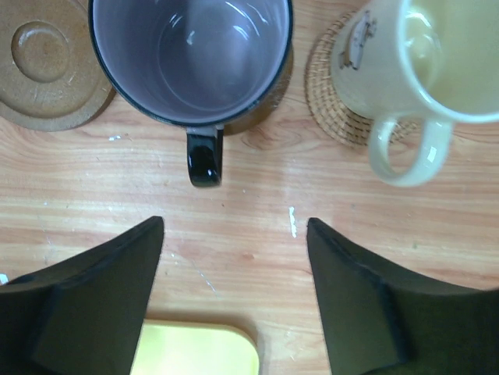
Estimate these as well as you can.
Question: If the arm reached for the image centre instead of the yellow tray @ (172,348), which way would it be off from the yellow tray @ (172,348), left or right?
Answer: right

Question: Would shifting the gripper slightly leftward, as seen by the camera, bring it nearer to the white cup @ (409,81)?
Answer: no

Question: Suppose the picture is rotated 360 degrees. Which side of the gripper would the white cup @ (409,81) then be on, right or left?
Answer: right

